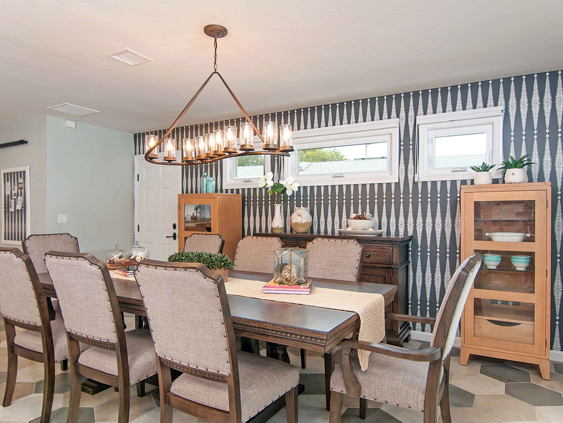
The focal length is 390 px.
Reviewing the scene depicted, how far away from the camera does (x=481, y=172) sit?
3371 millimetres

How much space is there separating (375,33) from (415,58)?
60 cm

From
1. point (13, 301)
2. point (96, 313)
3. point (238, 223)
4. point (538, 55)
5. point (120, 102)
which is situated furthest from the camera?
point (238, 223)

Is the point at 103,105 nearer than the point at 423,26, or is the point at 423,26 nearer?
the point at 423,26

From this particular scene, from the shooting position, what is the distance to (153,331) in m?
1.76

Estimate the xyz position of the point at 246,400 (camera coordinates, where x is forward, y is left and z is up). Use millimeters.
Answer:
(1638, 149, -791)

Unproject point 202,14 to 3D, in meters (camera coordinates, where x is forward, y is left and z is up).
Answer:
(2.31, 0.47, 1.16)

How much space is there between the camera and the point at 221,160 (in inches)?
201

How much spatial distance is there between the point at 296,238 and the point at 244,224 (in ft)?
3.63

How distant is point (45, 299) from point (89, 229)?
10.7ft

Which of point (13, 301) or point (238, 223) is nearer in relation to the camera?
point (13, 301)

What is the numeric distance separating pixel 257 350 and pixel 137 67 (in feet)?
7.72

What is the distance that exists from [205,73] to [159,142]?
946 mm

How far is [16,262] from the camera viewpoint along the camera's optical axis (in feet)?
6.90

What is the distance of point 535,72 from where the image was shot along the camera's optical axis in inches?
136

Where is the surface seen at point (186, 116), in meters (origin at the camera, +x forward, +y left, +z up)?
(4.85, 1.19, 1.18)

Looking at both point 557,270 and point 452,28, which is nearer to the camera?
point 452,28

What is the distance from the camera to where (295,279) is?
2.32 m

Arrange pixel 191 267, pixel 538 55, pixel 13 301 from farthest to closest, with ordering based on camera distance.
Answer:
1. pixel 538 55
2. pixel 13 301
3. pixel 191 267

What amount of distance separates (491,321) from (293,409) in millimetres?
2108

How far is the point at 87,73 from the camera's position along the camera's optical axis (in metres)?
3.22

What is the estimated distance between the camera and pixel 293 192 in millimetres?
4606

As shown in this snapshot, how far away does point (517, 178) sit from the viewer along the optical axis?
3.21 metres
